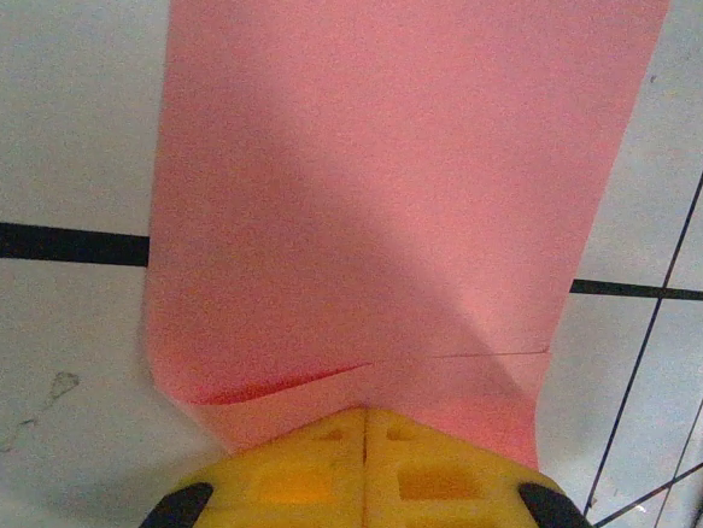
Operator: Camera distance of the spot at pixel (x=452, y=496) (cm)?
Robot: Maybe 7.3cm.
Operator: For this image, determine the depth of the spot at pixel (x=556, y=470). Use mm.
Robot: The camera is 156mm from the spot at pixel (x=556, y=470).
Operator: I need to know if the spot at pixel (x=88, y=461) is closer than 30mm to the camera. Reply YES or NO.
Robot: NO.
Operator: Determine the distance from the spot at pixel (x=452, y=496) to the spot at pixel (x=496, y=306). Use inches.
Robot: Somewhere around 1.9in.
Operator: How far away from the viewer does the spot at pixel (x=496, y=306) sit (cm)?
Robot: Maybe 11.0cm.
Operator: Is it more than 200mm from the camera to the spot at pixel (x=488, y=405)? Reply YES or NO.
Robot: NO.
